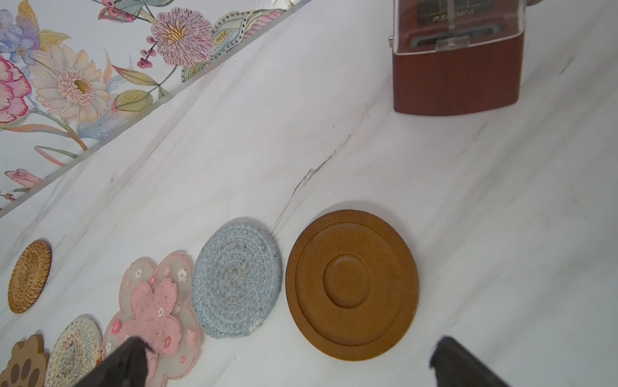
[INFO] the brown disc at (352, 284) depth: 9 in
[INFO] depth reading for the point at (189, 135): 15 in
[INFO] the point at (242, 45) depth estimate: 16 in
[INFO] depth of the point at (485, 96): 9 in
[INFO] the point at (595, 112) z-depth: 9 in
[INFO] camera depth of the point at (102, 80): 17 in
